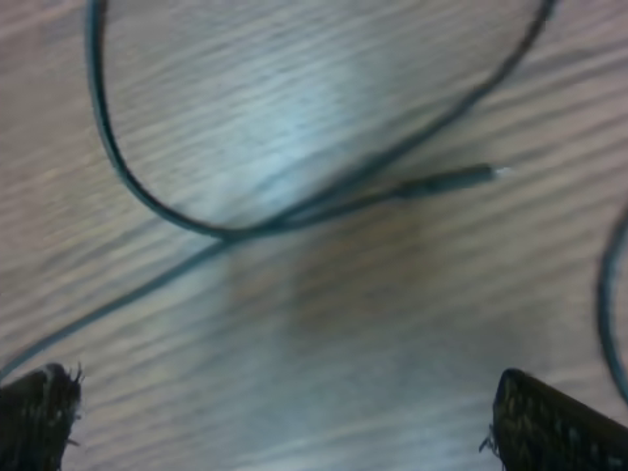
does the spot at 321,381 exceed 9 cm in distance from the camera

Yes

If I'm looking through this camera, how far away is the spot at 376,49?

16.9 cm

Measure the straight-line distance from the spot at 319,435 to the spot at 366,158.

12.5 cm

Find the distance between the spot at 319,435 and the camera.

19.4 cm

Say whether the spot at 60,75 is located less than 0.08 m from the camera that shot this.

No

